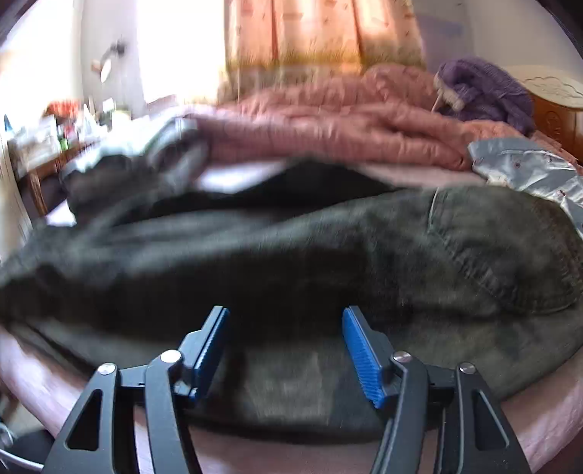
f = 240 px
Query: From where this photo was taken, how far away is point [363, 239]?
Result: 13.6 centimeters.
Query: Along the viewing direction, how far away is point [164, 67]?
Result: 104.1 centimeters.
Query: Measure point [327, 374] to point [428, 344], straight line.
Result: 5.6 centimeters.
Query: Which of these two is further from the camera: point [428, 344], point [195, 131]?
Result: Point [195, 131].
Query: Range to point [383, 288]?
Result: 12.0 centimeters.
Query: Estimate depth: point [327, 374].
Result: 9.5 centimeters.
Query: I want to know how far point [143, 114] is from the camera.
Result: 122.2 centimeters.
